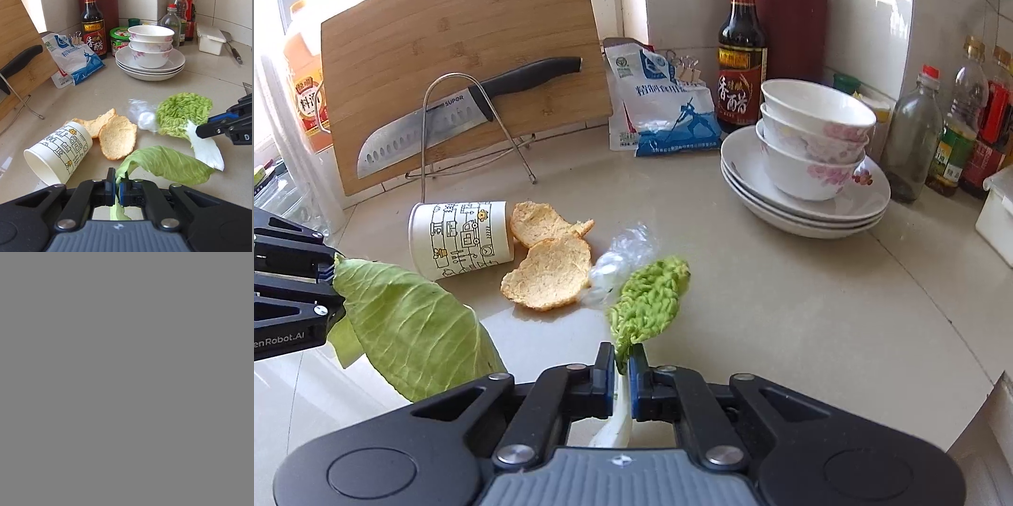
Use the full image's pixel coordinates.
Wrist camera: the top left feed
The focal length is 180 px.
Estimate depth: the white box near (x=210, y=40). (Unit: centimeters) 51.8 centimeters.
How wide is the tipped paper cup near (x=60, y=152) where the fingers would close on it? (Unit: centimeters) 5.9 centimeters.
What's nearer the camera in this picture, the tipped paper cup near (x=60, y=152) or the salt bag near (x=75, y=59)? The tipped paper cup.
